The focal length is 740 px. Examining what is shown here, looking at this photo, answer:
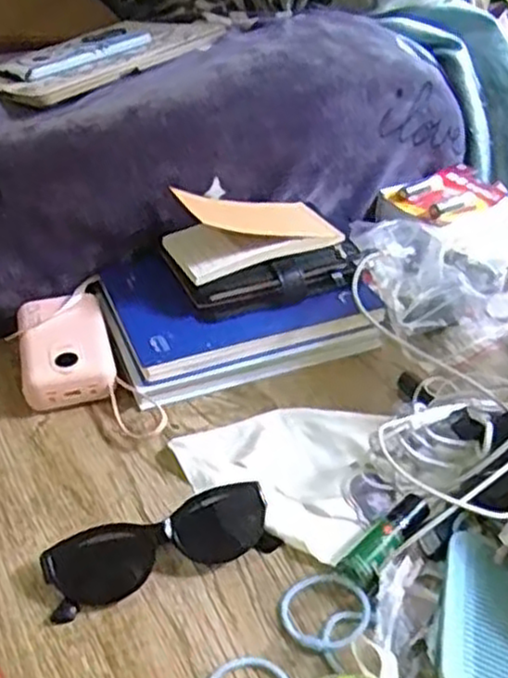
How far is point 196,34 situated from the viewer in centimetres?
80.6

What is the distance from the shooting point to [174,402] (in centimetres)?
57.2

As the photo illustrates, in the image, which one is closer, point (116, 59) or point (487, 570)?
point (487, 570)

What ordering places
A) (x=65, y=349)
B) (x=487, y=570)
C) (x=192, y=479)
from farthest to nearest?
(x=65, y=349)
(x=192, y=479)
(x=487, y=570)

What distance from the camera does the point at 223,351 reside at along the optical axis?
1.879 ft

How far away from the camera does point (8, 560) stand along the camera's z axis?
0.462m

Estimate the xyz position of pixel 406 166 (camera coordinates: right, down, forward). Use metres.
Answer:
(0.158, -0.179, 0.764)

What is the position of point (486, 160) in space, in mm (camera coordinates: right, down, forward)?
(257, -198, 822)

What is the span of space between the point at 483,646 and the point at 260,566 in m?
0.130

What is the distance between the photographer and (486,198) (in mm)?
746

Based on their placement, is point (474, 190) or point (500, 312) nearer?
point (500, 312)

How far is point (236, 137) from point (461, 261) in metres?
0.242

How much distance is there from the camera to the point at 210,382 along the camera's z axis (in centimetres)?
58.1

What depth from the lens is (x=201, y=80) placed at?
2.019 feet

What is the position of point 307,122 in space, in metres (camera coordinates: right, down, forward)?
(0.049, -0.196, 0.661)

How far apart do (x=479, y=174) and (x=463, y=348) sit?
0.844 ft

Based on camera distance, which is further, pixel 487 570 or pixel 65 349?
pixel 65 349

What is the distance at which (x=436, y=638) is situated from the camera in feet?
1.355

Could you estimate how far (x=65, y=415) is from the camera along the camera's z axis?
558 mm

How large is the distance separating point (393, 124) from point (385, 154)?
3.0 cm

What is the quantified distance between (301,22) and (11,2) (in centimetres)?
65.0

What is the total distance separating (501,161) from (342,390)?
391 millimetres

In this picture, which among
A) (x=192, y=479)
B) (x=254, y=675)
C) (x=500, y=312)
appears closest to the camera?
(x=254, y=675)
